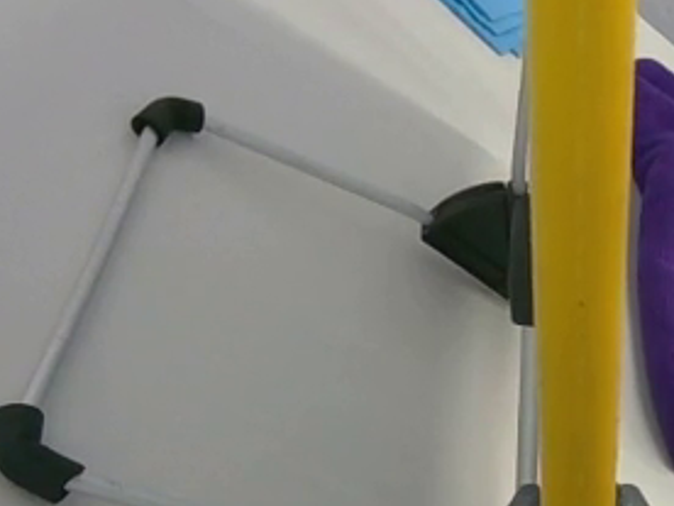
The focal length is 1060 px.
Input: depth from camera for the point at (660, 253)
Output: ~46 cm
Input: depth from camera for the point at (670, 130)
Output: ~54 cm
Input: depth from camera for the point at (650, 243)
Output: ~46 cm
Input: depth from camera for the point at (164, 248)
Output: ~33 cm
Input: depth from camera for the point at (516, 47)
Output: ~55 cm
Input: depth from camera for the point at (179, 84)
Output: ~39 cm
